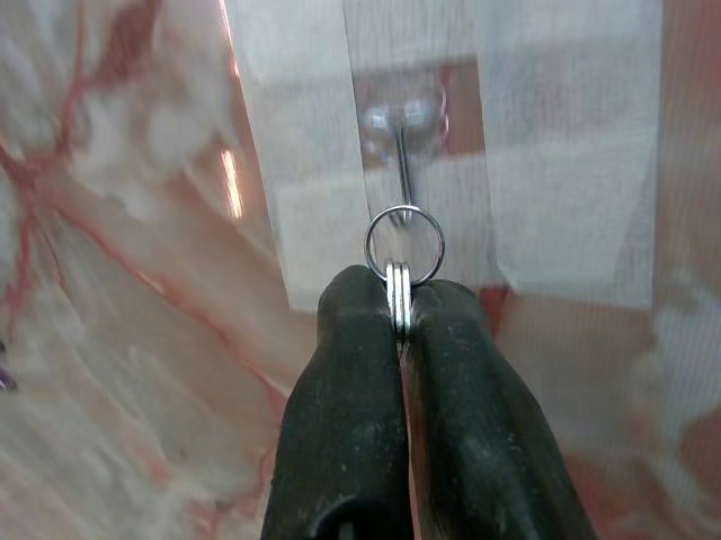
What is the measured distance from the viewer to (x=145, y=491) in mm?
254

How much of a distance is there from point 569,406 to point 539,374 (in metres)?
0.012

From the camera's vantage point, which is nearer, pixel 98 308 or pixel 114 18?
pixel 114 18

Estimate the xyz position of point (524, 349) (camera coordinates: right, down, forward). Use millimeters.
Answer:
(43, 20, 122)

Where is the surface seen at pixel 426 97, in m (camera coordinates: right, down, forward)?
(0.015, -0.041, 0.106)

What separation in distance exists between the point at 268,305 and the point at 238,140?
0.054 m

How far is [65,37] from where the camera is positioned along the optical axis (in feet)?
0.470

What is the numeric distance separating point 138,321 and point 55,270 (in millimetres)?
47

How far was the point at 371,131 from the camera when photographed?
4.48 inches

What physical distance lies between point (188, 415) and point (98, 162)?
112 millimetres

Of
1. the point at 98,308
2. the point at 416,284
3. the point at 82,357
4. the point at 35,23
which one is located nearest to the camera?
the point at 416,284

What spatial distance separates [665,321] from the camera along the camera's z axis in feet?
0.342

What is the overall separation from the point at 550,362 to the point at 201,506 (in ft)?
0.654

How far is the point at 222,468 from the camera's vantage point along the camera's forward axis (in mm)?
211

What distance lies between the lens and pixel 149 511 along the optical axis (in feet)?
0.866

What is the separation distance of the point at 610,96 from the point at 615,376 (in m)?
0.067

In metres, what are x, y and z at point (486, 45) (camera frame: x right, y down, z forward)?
(0.026, -0.048, 0.097)

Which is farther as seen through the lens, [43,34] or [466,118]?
[43,34]

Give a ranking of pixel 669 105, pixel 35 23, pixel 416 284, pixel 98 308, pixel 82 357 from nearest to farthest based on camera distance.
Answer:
pixel 669 105, pixel 416 284, pixel 35 23, pixel 98 308, pixel 82 357

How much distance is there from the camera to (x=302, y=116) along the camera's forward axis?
0.120 m

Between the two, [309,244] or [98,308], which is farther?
[98,308]

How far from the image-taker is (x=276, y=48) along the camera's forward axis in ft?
0.377

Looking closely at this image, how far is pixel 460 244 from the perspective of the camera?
0.379ft
